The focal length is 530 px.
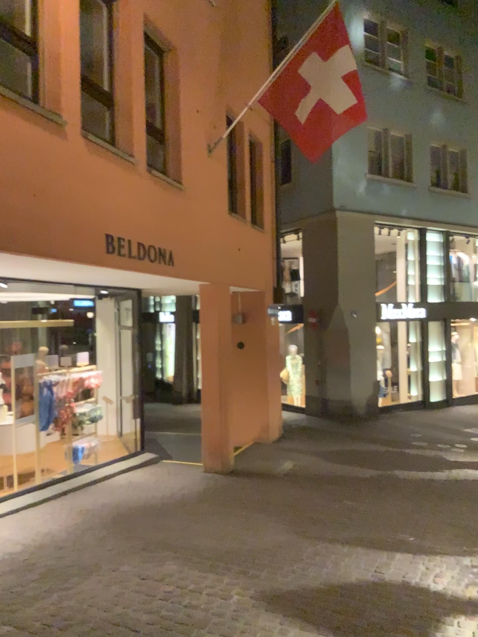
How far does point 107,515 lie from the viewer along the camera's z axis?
498 cm

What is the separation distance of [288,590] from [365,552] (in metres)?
0.93

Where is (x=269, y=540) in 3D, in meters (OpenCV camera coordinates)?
(0.26, 1.91, 4.47)

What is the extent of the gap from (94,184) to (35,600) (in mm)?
3136

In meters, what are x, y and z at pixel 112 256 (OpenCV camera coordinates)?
(-1.10, -0.48, 4.66)

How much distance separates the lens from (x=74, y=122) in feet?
14.2

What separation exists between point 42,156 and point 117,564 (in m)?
3.05

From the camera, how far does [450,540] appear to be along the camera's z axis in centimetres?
454

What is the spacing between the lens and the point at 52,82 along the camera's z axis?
4.14 m

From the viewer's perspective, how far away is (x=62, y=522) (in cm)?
478

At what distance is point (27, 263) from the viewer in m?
4.03

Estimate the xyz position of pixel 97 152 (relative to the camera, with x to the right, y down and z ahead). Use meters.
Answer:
(-1.22, -1.38, 4.62)

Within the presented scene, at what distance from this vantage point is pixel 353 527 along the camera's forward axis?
4785 mm

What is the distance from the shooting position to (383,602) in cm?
350

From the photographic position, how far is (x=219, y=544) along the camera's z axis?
171 inches
